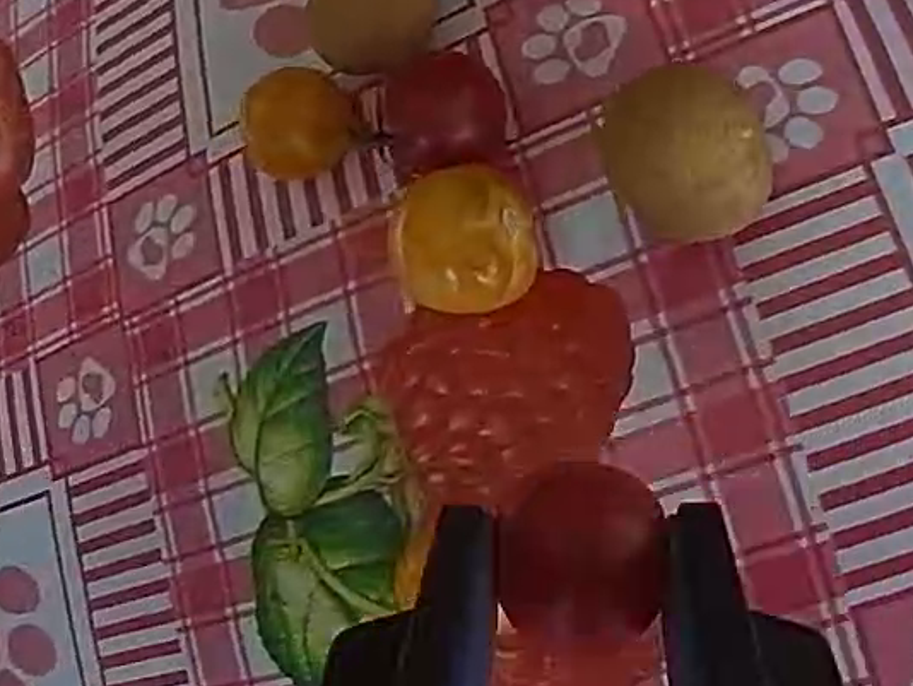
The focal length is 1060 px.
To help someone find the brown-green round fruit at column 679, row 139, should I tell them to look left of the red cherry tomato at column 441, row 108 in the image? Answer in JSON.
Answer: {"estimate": "no"}
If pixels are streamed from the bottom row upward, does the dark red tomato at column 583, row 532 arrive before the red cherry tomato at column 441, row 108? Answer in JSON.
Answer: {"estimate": "yes"}
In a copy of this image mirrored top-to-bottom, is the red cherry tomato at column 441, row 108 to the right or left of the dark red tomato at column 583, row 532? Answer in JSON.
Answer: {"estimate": "left"}
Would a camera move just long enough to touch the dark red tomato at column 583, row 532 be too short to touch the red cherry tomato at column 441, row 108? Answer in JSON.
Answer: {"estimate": "yes"}
